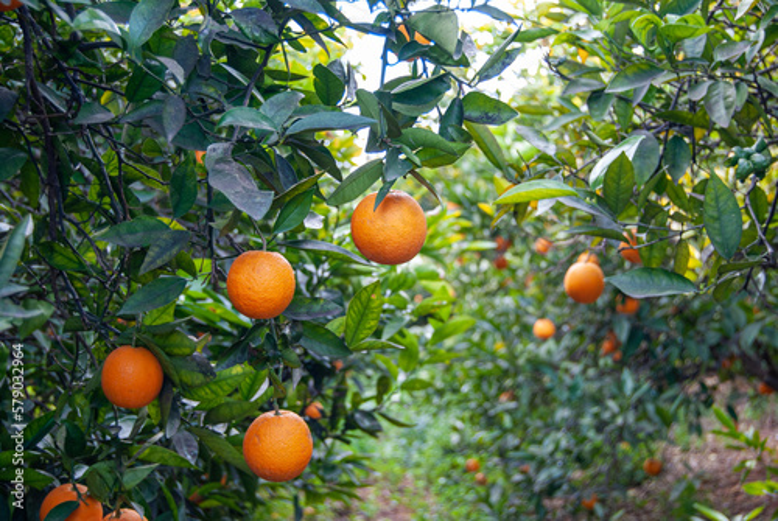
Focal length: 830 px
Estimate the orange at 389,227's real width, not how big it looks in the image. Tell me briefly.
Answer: Looks like 7.4 centimetres.
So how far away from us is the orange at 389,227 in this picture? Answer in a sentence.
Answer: That's 82.7 centimetres.
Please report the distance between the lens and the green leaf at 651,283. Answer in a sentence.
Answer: The green leaf at 651,283 sits about 90.1 centimetres away.
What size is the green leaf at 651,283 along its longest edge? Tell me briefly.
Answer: Somewhere around 9.8 centimetres.
